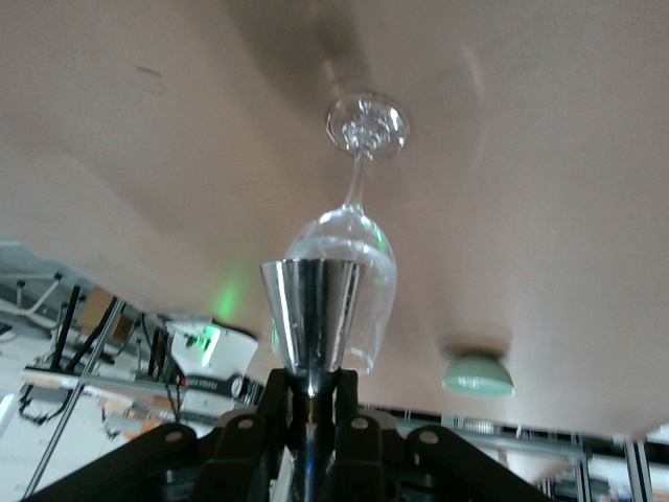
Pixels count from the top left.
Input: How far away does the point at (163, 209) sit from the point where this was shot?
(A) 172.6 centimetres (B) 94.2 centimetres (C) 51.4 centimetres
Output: C
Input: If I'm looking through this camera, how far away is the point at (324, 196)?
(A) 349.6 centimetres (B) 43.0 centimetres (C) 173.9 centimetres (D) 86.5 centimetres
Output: B
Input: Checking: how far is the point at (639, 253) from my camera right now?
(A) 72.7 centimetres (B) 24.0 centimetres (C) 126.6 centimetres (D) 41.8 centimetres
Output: D
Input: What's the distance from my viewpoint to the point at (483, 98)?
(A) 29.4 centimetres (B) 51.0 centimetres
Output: A
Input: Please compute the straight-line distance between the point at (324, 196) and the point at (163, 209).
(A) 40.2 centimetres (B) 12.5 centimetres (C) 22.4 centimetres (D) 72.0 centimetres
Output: C
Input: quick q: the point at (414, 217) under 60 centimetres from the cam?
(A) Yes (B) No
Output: A
